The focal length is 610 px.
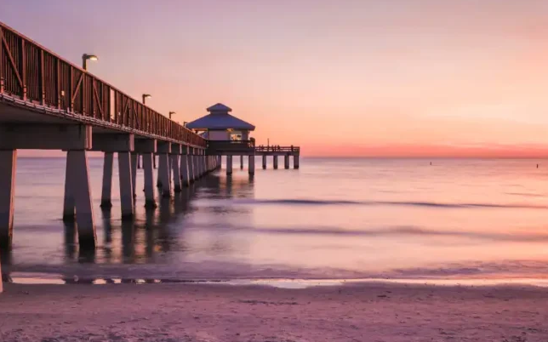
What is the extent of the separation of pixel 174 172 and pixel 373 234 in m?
29.5

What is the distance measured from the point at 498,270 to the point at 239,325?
13385 mm

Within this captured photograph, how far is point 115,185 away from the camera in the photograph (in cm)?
7632

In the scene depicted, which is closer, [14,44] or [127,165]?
[14,44]

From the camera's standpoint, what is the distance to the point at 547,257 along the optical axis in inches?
920

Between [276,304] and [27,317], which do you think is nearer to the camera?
[27,317]

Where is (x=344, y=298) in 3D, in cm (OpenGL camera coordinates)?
(150, -274, -1313)

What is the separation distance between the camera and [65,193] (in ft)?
108

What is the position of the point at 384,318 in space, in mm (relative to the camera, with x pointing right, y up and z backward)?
(1857, -2505, -10376)

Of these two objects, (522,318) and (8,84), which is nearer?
(522,318)

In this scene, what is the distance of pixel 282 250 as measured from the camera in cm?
2388

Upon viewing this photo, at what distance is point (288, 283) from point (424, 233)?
16.3 metres

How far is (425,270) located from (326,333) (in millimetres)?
11684

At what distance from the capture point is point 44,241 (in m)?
24.6

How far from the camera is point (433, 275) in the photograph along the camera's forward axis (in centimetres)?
1904

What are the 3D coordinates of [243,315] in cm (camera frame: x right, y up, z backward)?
(-52, -249, -1037)

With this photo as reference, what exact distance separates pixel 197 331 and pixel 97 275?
9.64 meters

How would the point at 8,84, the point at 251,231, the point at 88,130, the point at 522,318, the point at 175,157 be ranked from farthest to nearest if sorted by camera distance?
the point at 175,157
the point at 251,231
the point at 88,130
the point at 8,84
the point at 522,318

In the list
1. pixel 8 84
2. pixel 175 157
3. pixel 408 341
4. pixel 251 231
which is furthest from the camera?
pixel 175 157

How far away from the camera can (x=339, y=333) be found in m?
8.98

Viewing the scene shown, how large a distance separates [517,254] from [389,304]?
45.3 feet

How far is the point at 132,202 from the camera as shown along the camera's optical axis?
33.7 m

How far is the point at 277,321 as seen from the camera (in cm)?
988
